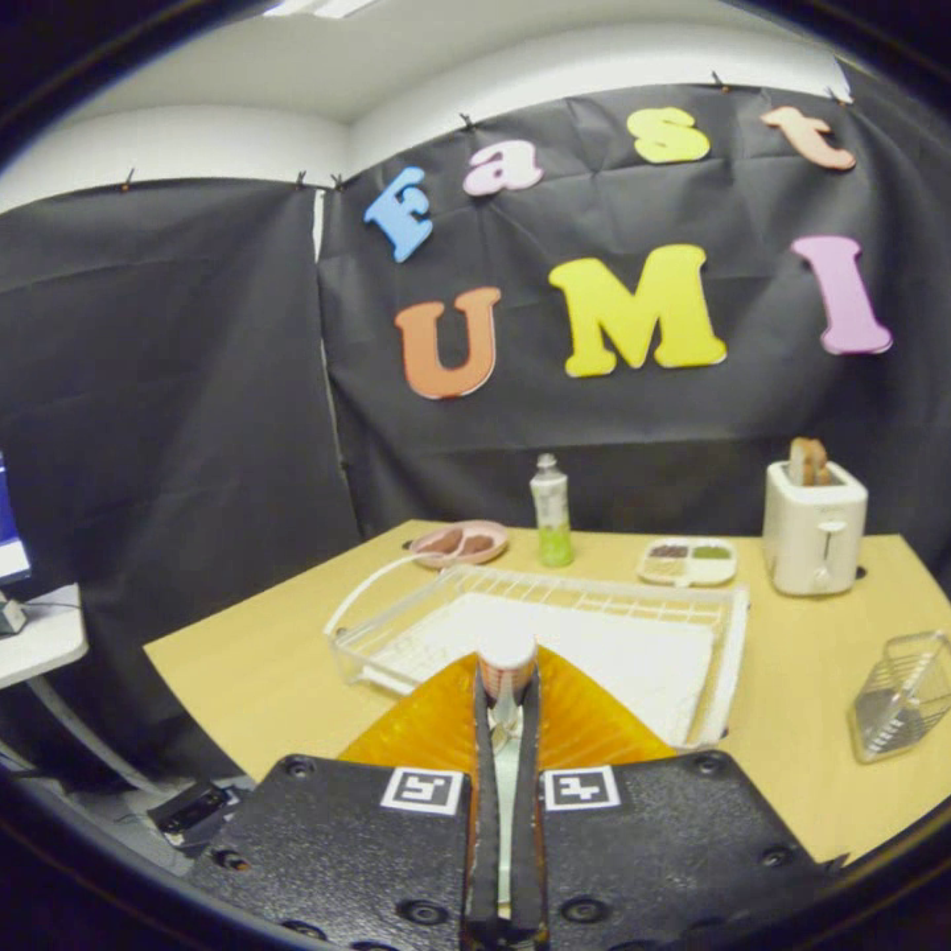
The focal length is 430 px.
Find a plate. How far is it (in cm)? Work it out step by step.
Location: (460, 540)
Edge pixels: (408, 549), (508, 538)
Span in pixels = √((508 - 408)² + (549 - 538)²) = 101 px
Physical span ≈ 20.4 cm
Distance from the camera = focal length × physical span / span in pixels = 430 × 20.4 / 101 = 86.9 cm
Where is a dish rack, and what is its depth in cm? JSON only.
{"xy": [548, 622], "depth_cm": 51.3}
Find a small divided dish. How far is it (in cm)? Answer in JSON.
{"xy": [687, 560], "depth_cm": 65.6}
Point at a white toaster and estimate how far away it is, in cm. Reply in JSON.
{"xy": [814, 526], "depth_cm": 44.3}
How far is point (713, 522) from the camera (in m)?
0.833
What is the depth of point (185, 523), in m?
0.800
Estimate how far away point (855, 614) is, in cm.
38.4
